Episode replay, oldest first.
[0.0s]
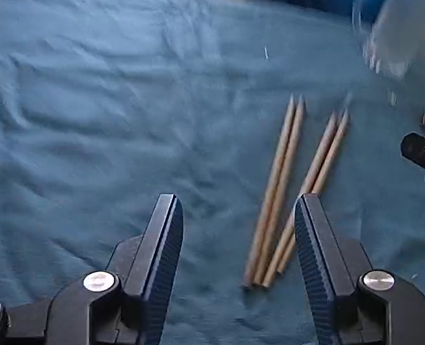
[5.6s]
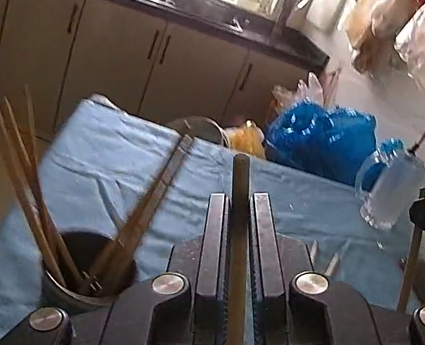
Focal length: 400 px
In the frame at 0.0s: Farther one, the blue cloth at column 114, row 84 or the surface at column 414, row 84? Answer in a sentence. Between the blue cloth at column 114, row 84 and the surface at column 414, row 84, the one lying at greater depth is the surface at column 414, row 84.
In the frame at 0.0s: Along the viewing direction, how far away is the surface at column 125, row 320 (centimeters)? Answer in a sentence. The surface at column 125, row 320 has a depth from the camera of 8.0 centimeters.
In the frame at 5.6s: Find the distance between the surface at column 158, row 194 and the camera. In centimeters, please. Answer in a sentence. The surface at column 158, row 194 lies at roughly 33.3 centimeters from the camera.
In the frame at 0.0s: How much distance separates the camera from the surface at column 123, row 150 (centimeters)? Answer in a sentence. From the lens, the surface at column 123, row 150 is about 34.4 centimeters away.
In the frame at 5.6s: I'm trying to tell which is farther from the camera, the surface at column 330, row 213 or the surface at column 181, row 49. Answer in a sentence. Comparing the surface at column 330, row 213 with the surface at column 181, row 49, the object at greater depth is the surface at column 181, row 49.
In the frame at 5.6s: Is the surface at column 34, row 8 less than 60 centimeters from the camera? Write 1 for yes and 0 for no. 0
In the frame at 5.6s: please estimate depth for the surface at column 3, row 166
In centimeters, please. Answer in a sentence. The z-distance from the camera to the surface at column 3, row 166 is 152.7 centimeters.
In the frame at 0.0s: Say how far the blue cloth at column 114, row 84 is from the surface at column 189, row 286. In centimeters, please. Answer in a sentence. The segment joining the blue cloth at column 114, row 84 and the surface at column 189, row 286 has a length of 22.3 centimeters.
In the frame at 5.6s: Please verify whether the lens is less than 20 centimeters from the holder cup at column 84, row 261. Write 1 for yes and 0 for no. 0
